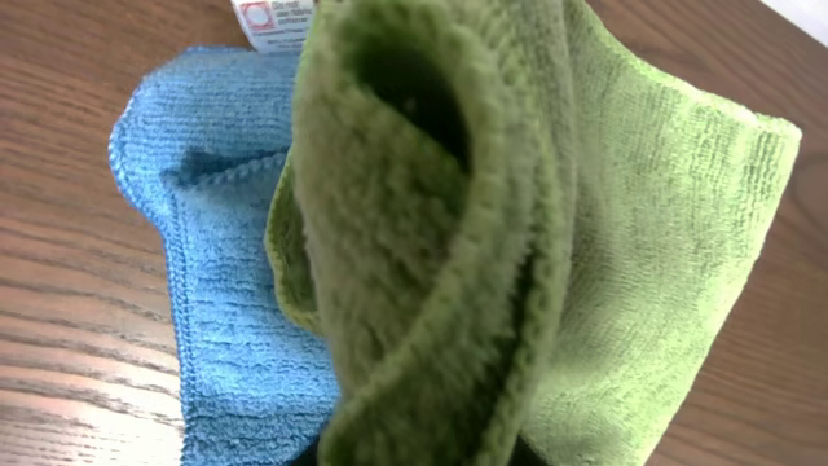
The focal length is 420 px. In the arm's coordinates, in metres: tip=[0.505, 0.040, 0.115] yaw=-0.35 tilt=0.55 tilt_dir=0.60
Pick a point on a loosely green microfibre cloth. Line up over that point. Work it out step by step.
Loosely green microfibre cloth: pixel (512, 304)
Where the gripper would land: (332, 295)
Error right in the picture ≈ 0.005 m
Error up in the picture ≈ 0.023 m (measured in the arm's xy plane; from this camera angle, the point appears below the landing spot)
Picture right, in the arm's axes = (cos(yaw), sin(yaw)) = (cos(-0.35), sin(-0.35)) = (0.939, -0.343)
Picture up, in the arm's axes = (-sin(yaw), cos(yaw)) = (0.343, 0.939)
Move = error right × picture right + error up × picture up = 0.005 × (0.939, -0.343) + 0.023 × (0.343, 0.939) = (0.013, 0.020) m
Target = tip + move = (0.505, 0.040) + (0.013, 0.020) = (0.518, 0.060) m
Length of the move = √(0.013² + 0.020²) = 0.024 m
Lined up already (within 0.02 m)? 0.024 ≥ 0.02, so no
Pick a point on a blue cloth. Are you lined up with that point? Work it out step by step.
Blue cloth: pixel (199, 143)
Where the gripper would land: (332, 295)
Error right in the picture ≈ -0.049 m
Error up in the picture ≈ 0.059 m
Picture right, in the arm's axes = (cos(yaw), sin(yaw)) = (cos(-0.35), sin(-0.35)) = (0.939, -0.343)
Picture up, in the arm's axes = (-sin(yaw), cos(yaw)) = (0.343, 0.939)
Move = error right × picture right + error up × picture up = -0.049 × (0.939, -0.343) + 0.059 × (0.343, 0.939) = (-0.026, 0.072) m
Target = tip + move = (0.505, 0.040) + (-0.026, 0.072) = (0.479, 0.112) m
Length of the move = √((-0.026)² + 0.072²) = 0.077 m
Lined up (within 0.02 m)? 0.077 ≥ 0.02, so no
